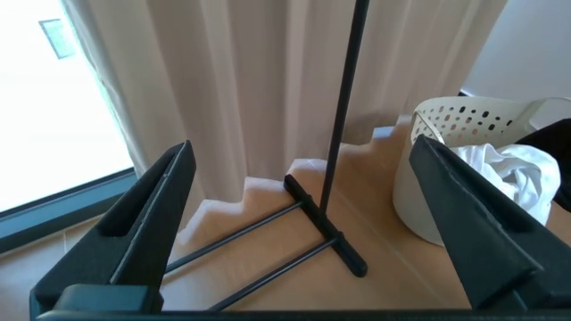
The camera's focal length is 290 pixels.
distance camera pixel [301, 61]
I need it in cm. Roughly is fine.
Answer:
~83 cm
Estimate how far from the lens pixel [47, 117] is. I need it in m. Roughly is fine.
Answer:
~0.77 m
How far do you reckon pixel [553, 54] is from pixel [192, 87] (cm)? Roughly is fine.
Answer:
~126 cm
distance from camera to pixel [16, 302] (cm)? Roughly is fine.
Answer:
~74 cm
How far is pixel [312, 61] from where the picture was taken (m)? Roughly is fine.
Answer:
~0.84 m
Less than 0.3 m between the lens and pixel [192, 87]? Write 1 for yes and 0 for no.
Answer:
0
